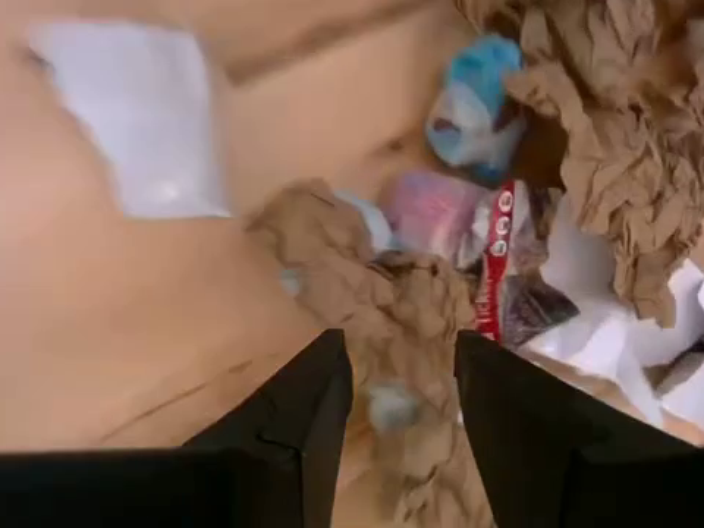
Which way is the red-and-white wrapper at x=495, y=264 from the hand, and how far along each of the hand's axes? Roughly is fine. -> 4 centimeters to the right, 0 centimeters up and 6 centimeters forward from the fingertips.
